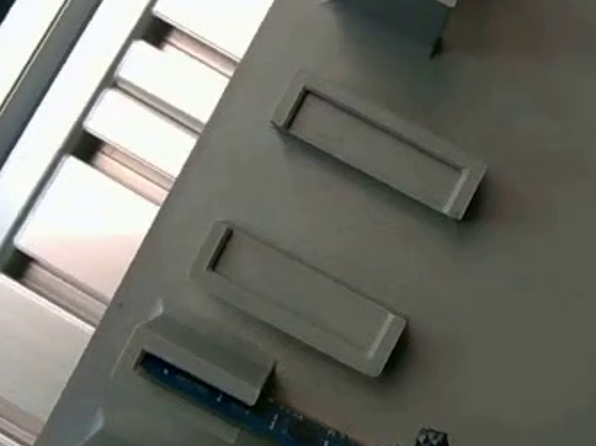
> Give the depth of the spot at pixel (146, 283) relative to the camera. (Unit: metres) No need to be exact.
Roughly 0.20 m from the viewpoint.
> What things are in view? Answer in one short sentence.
There is a flat panel with raised rectangular holders, a strip that looks like a circuit board, a shiny slotted structure and a small dark textured piece.
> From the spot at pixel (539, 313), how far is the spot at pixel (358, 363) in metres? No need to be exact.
Roughly 0.05 m.
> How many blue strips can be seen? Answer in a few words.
Just one
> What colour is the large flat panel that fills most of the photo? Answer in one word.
Grey
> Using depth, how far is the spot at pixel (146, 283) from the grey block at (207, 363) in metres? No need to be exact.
0.04 m or so.
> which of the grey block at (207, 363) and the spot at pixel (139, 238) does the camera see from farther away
Farther: the spot at pixel (139, 238)
